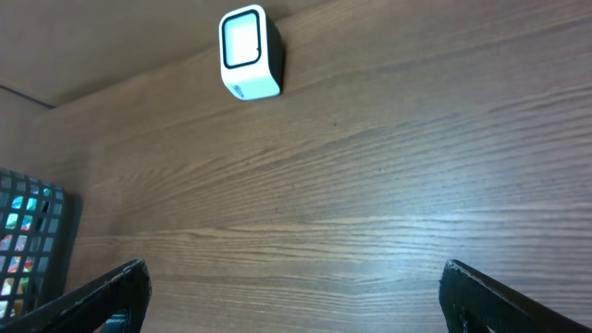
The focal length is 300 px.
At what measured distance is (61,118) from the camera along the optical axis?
2.728 feet

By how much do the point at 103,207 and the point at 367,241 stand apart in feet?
1.816

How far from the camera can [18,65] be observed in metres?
0.724

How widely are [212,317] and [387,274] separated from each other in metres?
0.261

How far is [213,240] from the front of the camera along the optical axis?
18.69 inches

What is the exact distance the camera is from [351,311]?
0.355m

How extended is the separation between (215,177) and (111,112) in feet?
1.325

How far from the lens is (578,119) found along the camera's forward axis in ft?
1.027

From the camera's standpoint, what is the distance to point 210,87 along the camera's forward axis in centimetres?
58.8

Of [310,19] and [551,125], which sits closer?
[551,125]

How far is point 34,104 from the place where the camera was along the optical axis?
0.917m

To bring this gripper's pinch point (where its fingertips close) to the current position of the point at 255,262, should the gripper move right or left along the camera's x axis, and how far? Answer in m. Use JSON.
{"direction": "left", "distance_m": 0.054}

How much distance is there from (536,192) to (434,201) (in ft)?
0.324

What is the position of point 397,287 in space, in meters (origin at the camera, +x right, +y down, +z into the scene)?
(0.119, 0.140, 0.341)

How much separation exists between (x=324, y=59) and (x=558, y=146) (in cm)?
32.4

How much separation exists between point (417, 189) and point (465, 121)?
0.101 meters

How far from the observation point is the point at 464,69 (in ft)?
1.249

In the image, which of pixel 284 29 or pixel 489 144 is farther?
pixel 284 29

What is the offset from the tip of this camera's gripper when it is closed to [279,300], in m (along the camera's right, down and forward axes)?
(-0.018, 0.145, 0.303)

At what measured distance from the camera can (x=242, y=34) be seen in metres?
0.468

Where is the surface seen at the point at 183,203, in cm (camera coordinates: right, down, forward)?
(-19.3, 6.9, 52.7)

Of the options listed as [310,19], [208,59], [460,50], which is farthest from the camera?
[208,59]

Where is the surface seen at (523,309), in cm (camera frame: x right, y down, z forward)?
(4.9, 3.1, 6.3)

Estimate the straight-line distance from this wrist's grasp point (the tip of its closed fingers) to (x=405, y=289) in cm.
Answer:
29.3

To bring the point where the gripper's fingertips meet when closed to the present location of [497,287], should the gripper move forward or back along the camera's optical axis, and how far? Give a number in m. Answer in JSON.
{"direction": "back", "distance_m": 0.022}

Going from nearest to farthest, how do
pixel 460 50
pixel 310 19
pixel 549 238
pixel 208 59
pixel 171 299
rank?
pixel 549 238
pixel 460 50
pixel 171 299
pixel 310 19
pixel 208 59

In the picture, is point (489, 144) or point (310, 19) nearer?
point (489, 144)
